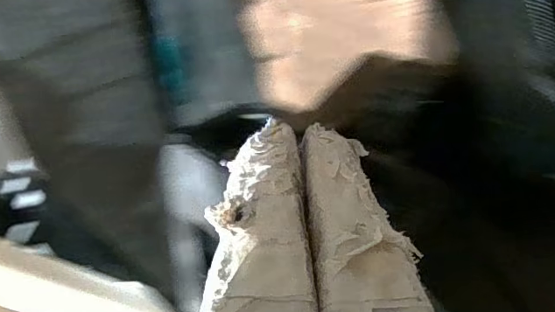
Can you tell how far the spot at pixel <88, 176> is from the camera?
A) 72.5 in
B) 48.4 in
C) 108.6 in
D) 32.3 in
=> D
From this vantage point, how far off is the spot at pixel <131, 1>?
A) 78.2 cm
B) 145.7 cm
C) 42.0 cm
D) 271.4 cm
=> A
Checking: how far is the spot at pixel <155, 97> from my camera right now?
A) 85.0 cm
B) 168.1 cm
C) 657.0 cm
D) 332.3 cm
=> A
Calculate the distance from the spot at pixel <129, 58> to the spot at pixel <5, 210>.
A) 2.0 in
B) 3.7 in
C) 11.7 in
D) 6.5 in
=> C
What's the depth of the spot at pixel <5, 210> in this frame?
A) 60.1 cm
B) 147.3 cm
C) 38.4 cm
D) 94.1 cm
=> A
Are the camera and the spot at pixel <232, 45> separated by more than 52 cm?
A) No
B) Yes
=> B
